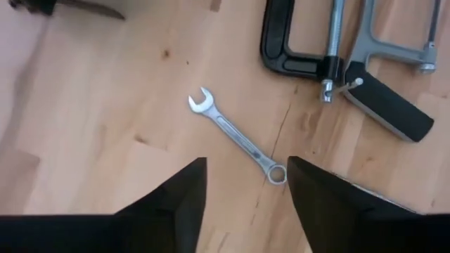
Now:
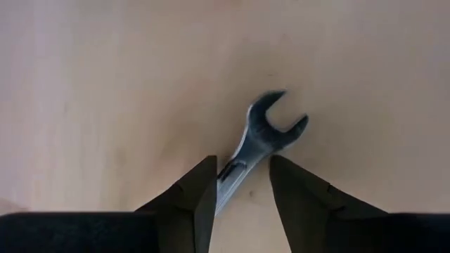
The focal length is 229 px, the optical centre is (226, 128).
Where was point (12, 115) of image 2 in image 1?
[52, 104]
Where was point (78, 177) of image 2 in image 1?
[78, 137]
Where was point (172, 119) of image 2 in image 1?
[132, 109]
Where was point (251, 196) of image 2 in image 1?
[164, 147]
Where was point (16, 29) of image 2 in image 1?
[68, 66]
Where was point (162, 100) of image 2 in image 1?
[129, 101]
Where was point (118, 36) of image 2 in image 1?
[114, 73]
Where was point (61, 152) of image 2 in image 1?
[73, 123]
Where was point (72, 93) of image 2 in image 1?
[87, 95]
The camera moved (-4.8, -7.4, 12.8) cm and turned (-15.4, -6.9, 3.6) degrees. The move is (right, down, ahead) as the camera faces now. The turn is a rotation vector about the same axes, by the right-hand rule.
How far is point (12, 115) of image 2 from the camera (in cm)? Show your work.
Match in image 1: (52, 104)
Lens distortion: small
Corrected for the turn = (52, 104) rotated by (15.4, 6.9, -3.6) degrees = (81, 53)
Shift in x = 81 − 12 = 69 px
Pixels from centre = 81 − 226 = -145 px
Depth = (focal length × move right − pixels from centre × move ahead) ÷ shift = (229 × (-4.8) − (-145) × 12.8) ÷ 69 = (-1099.2 − (-1856)) ÷ 69 = 756.8 ÷ 69 = 11.0 cm
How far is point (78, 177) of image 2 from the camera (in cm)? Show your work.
Match in image 1: (78, 137)
Lens distortion: small
Corrected for the turn = (78, 137) rotated by (15.4, 6.9, -3.6) degrees = (111, 84)
Shift in y = 84 − 177 = -93 px
Pixels from centre = 84 − 128 = -44 px
Depth = (focal length × move down − pixels from centre × move ahead) ÷ shift = (229 × (-7.4) − (-44) × 12.8) ÷ (-93) = (-1694.6 − (-563.2)) ÷ (-93) = -1131.4 ÷ (-93) = 12.2 cm
